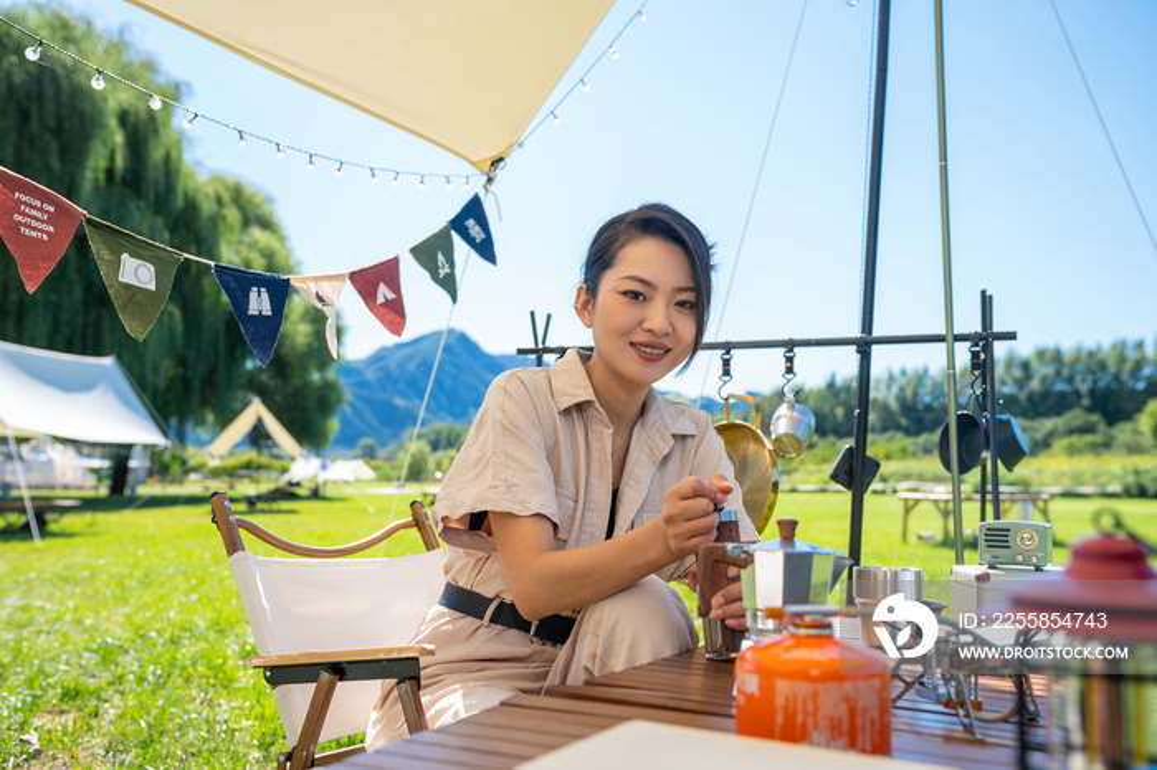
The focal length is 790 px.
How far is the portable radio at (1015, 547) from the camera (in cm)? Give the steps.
Edge pixels: (978, 543), (1052, 545)
True size ≈ 10.2 cm
Size in pixels = √((1052 − 978)² + (545 − 543)²) = 74 px
Depth = focal length × true size ÷ size in pixels = 790 × 10.2 ÷ 74 = 108.9 cm
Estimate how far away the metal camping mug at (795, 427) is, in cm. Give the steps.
Edge pixels: (792, 395), (792, 458)
True size ≈ 18.5 cm
Size in pixels = 458 − 395 = 63 px
Depth = focal length × true size ÷ size in pixels = 790 × 18.5 ÷ 63 = 232.0 cm
